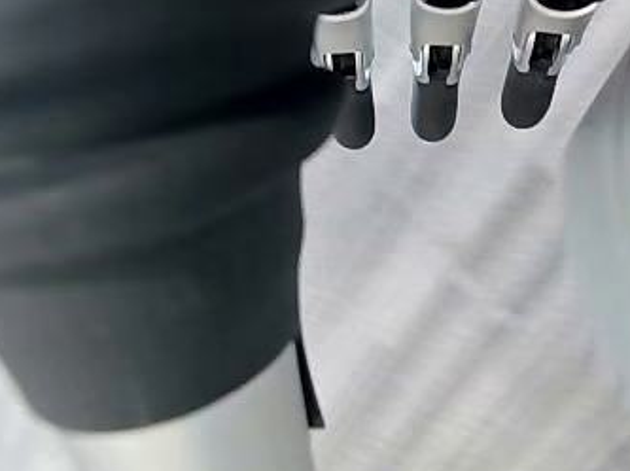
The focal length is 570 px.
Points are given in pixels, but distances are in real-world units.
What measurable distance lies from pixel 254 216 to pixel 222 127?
13 millimetres

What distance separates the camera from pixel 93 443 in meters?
0.07

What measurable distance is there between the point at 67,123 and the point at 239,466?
4.5 cm

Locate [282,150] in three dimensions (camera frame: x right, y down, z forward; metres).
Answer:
(-0.003, -0.010, 0.065)

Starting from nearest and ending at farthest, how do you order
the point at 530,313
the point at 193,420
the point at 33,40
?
1. the point at 33,40
2. the point at 193,420
3. the point at 530,313

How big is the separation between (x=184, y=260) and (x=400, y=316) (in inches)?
27.07

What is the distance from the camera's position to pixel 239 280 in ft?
0.23

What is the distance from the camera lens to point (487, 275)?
653mm

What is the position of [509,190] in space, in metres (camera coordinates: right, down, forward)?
(0.223, -0.051, 0.628)

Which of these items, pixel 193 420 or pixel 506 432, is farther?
pixel 506 432

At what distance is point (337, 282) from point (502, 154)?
0.29m

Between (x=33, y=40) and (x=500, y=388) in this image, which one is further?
(x=500, y=388)

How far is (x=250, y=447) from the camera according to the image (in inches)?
2.95

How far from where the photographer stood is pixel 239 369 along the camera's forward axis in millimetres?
72

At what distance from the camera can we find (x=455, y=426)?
2.264 ft

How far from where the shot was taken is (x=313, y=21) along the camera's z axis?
0.06 metres

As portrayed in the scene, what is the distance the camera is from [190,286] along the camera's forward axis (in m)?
0.06

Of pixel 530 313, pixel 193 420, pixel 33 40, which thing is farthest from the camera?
pixel 530 313

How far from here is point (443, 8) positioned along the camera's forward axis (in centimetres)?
13.9

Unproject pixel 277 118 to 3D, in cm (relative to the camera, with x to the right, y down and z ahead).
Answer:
(-0.4, -1.3, 6.2)

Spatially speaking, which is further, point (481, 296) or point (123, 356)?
point (481, 296)

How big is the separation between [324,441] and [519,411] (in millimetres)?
293

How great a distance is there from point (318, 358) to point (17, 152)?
0.79 meters
